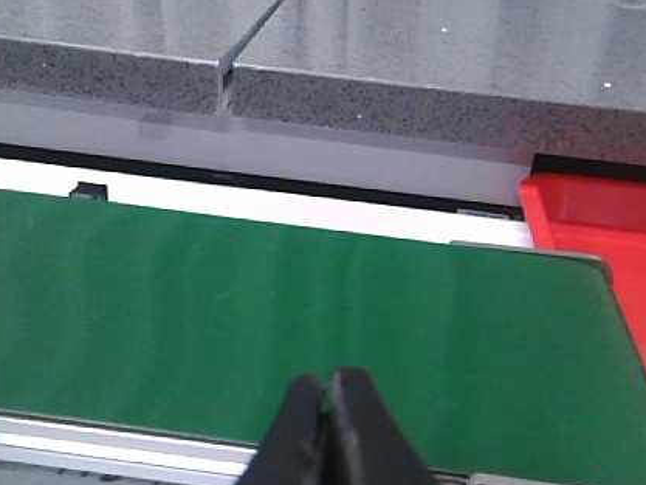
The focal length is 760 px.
Pixel (141, 395) — depth? A rough figure will do. Tell me briefly.
Looks like 27 centimetres.

Work out how far pixel (87, 30) is from pixel (589, 248). A rough figure will do. Tell me briefly.
Around 40 centimetres, point to point.

How far is it from pixel (612, 391) over to pixel (239, 72)? A rough figure will do. Tell me briefly.
Estimated: 34 centimetres.

How far away from the viewer does pixel (589, 248) sit? A rough figure will do. Tell me briefly.
52 centimetres or so.

